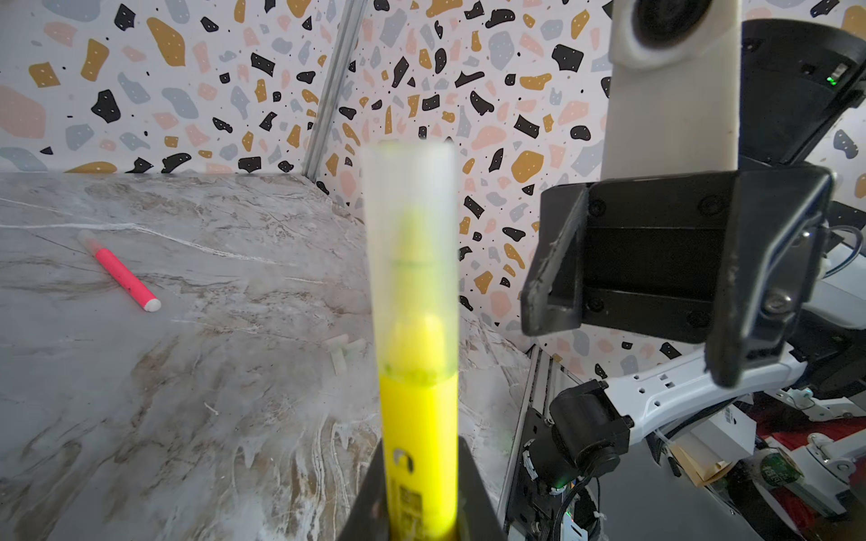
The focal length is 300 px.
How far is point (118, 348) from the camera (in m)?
0.30
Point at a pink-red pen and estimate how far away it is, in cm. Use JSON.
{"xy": [124, 276], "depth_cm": 34.5}
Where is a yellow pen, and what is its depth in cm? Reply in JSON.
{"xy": [420, 445], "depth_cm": 5.7}
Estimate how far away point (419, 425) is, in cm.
5.6
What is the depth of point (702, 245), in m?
0.12
